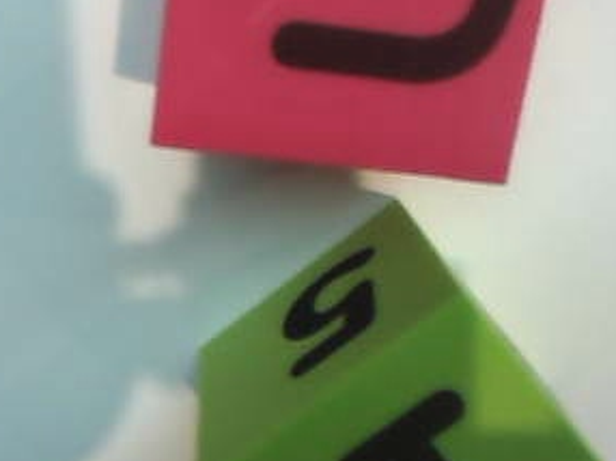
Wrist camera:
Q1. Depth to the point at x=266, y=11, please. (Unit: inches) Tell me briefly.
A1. The point at x=266, y=11 is at a depth of 5.1 in.

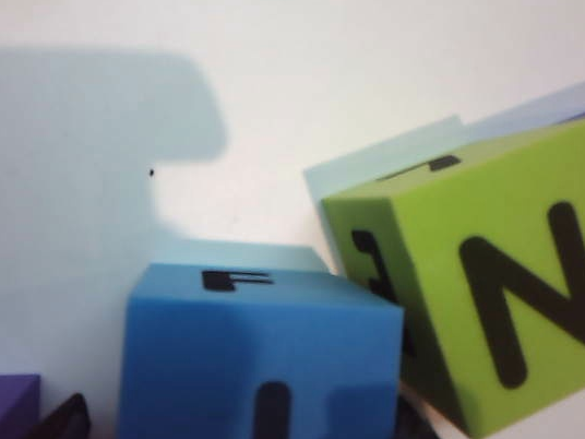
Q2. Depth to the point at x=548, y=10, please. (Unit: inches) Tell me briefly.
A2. The point at x=548, y=10 is at a depth of 6.0 in.

